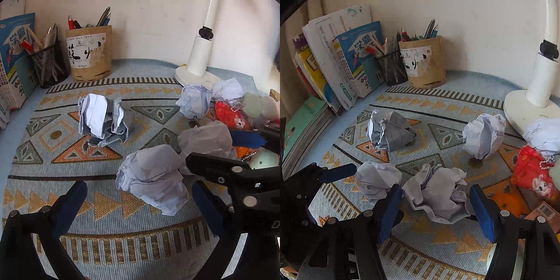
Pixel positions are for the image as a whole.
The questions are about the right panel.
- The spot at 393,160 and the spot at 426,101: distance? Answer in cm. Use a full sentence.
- The real-world distance between the spot at 393,160 and the spot at 426,101 is approximately 14.0 cm.
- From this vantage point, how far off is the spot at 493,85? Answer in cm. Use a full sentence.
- The camera is separated from the spot at 493,85 by 25.2 cm.
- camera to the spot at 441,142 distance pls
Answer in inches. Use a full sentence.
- Seen from the camera, the spot at 441,142 lies at a depth of 7.4 in.
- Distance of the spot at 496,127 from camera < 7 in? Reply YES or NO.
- YES
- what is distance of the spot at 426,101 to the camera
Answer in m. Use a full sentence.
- In this image, the depth of the spot at 426,101 is roughly 0.261 m.
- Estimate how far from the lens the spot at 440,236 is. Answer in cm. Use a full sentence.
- The distance from the camera to the spot at 440,236 is 10.9 cm.
